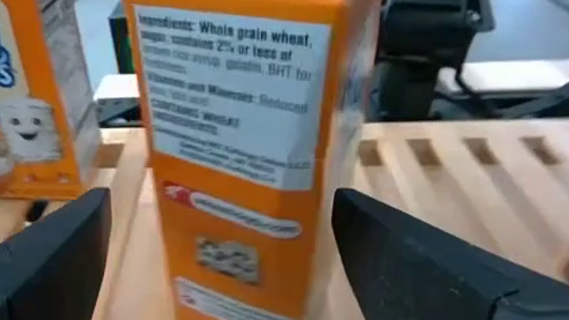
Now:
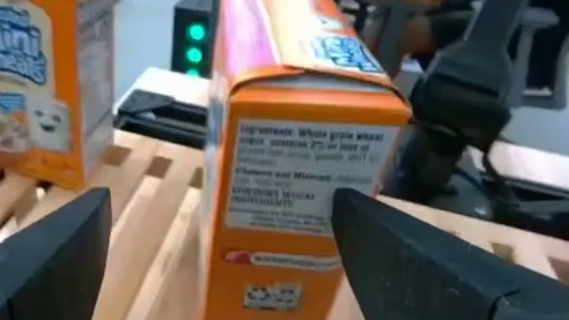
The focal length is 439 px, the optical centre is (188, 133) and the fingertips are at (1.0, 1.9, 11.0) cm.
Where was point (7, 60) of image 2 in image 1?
out of view
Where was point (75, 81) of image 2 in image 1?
[49, 71]
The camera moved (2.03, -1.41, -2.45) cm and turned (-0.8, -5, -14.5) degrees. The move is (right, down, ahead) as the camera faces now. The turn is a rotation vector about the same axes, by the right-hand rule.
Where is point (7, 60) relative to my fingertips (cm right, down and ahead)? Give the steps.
Same point in image 1: out of view, so can't triangulate
Depth ≈ 20.7 cm
Right of the camera = (x − centre x) × depth ÷ focal length = (7 − 188) × 20.7 ÷ 439 = -8.5 cm
Down from the camera = (y − centre y) × depth ÷ focal length = (60 − 133) × 20.7 ÷ 439 = -3.4 cm
Offset = (right, down, depth) − fingertips = (-8.5, -3.4, 20.7) − (1.0, 1.9, 11.0) = (-9.5, -5.3, 9.7) cm
Would the fingertips close on that exact spot? no
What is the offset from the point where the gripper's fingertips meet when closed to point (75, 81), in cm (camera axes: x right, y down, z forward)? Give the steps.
Same point in image 1: (49, 71)
Lens distortion: small
Corrected for the turn = (49, 71) rotated by (0.8, 5, 14.5) degrees = (110, 39)
Disparity in y = 39 − 81 = -42 px
Pixels from centre = 39 − 133 = -94 px
Depth = (focal length × move down − pixels from centre × move ahead) ÷ disparity = (439 × (-1.41) − (-94) × (-2.45)) ÷ (-42) = (-618.99 − 230.3) ÷ (-42) = -849.29 ÷ (-42) = 20.2 cm
Right of the camera = (x − centre x) × depth ÷ focal length = (75 − 188) × 20.2 ÷ 439 = -5.2 cm
Down from the camera = (y − centre y) × depth ÷ focal length = (81 − 133) × 20.2 ÷ 439 = -2.4 cm
Offset = (right, down, depth) − fingertips = (-5.2, -2.4, 20.2) − (1.0, 1.9, 11.0) = (-6.2, -4.3, 9.2) cm
Would the fingertips close on that exact spot? no
